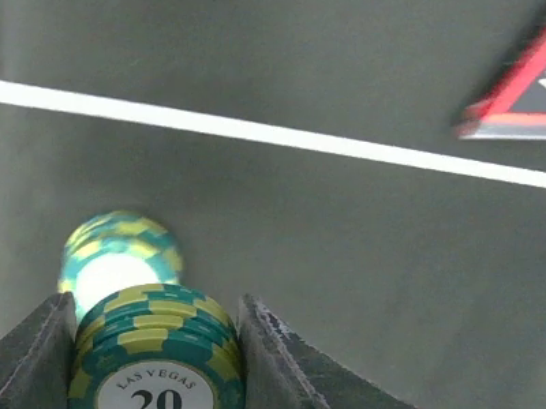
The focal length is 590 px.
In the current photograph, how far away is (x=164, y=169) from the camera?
200mm

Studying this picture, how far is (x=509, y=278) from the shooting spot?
9.04 inches

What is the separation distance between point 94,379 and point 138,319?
16mm

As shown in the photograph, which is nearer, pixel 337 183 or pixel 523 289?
pixel 337 183

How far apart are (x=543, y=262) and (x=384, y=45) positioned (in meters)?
0.099

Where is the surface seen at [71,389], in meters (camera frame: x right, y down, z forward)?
(-0.043, 0.040, 0.121)

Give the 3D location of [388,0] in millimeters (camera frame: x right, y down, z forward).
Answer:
(33, -60, 188)

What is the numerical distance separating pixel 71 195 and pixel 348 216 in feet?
0.318

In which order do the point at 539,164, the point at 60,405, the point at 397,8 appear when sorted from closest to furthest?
the point at 60,405 → the point at 397,8 → the point at 539,164

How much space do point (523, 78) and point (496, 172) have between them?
3.3 cm

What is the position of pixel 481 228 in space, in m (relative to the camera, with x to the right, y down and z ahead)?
(0.070, 0.009, 0.221)

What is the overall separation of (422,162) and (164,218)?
0.291ft

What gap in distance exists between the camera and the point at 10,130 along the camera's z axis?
0.621 ft

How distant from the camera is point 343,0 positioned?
0.612ft

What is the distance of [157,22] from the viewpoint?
0.182 metres

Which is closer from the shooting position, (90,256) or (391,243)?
(90,256)

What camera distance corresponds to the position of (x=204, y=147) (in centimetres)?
19.9

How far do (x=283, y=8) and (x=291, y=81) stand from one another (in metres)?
0.022

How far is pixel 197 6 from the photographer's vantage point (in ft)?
0.597

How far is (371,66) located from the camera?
0.639 feet

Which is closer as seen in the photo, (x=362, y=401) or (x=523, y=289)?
(x=362, y=401)

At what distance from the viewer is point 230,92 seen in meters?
0.193

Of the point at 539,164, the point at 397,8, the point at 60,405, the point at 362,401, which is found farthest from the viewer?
the point at 539,164
